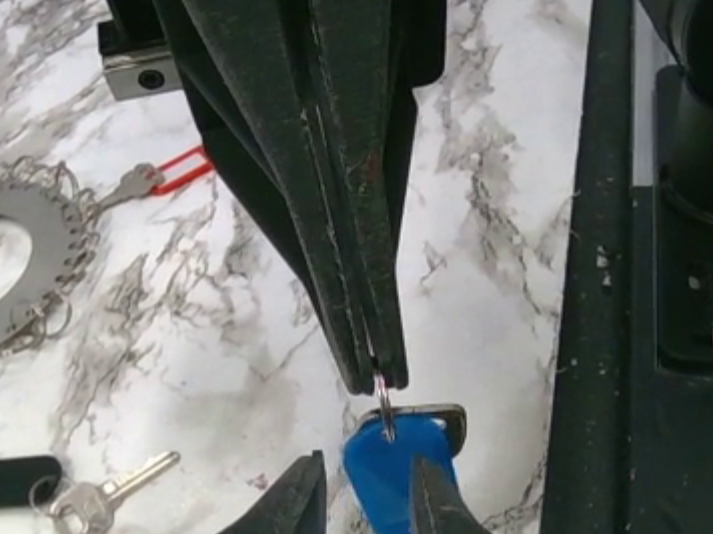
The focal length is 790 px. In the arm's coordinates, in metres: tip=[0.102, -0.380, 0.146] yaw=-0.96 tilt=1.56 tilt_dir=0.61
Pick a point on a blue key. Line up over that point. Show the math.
Blue key: pixel (379, 463)
Where the gripper would land: (379, 522)
Offset right in the image ≈ 0.001 m
Offset up in the image ≈ 0.007 m
Image right, in the arm's axes = (cos(yaw), sin(yaw)) = (cos(-0.96), sin(-0.96)) = (0.574, -0.819)
Image up, in the arm's axes = (-sin(yaw), cos(yaw)) = (0.819, 0.574)
Move = offset right · image right + offset up · image up = 0.001 · (0.574, -0.819) + 0.007 · (0.819, 0.574) = (0.006, 0.003) m
Target = tip + move = (0.102, -0.380) + (0.006, 0.003) = (0.108, -0.377) m
Distance to move = √(0.006² + 0.003²) = 0.007 m
Already lined up (within 0.02 m)? 0.007 < 0.02, so yes
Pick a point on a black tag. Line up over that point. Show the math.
Black tag: pixel (1, 483)
Where the gripper would land: (379, 522)
Offset right in the image ≈ -0.173 m
Offset up in the image ≈ 0.088 m
Image right, in the arm's axes = (cos(yaw), sin(yaw)) = (cos(-0.96), sin(-0.96)) = (0.574, -0.819)
Image up, in the arm's axes = (-sin(yaw), cos(yaw)) = (0.819, 0.574)
Move = offset right · image right + offset up · image up = -0.173 · (0.574, -0.819) + 0.088 · (0.819, 0.574) = (-0.027, 0.192) m
Target = tip + move = (0.102, -0.380) + (-0.027, 0.192) = (0.075, -0.188) m
Distance to move = √((-0.027)² + 0.192²) = 0.194 m
Already lined up (within 0.02 m)? 0.194 ≥ 0.02, so no
